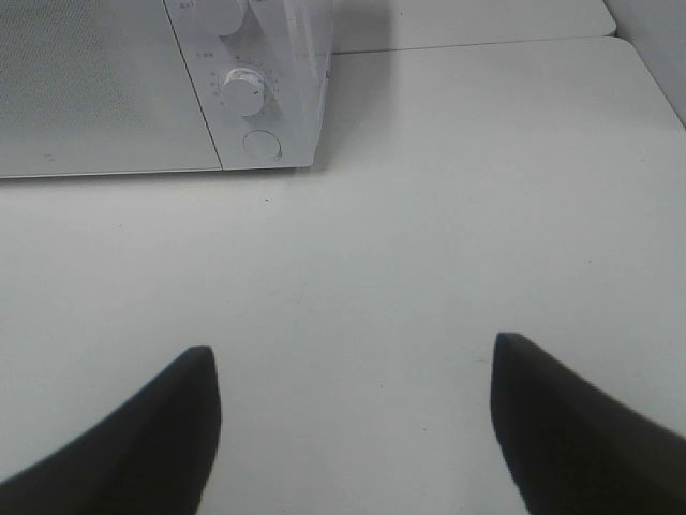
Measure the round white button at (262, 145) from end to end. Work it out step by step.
Real span ≈ 3.4 cm
Edge pixels: (243, 145), (280, 145)
Apparent span = 280 − 243 = 37 px
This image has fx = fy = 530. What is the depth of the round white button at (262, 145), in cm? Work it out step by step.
Distance from the camera = focal length × real span / apparent span = 530 × 3.4 / 37 = 48.7 cm
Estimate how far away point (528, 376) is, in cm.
9.7
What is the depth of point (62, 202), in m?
0.554
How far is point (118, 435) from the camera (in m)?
0.081
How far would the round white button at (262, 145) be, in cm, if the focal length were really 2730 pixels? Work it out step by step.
Distance from the camera = focal length × real span / apparent span = 2730 × 3.4 / 37 = 250.9 cm
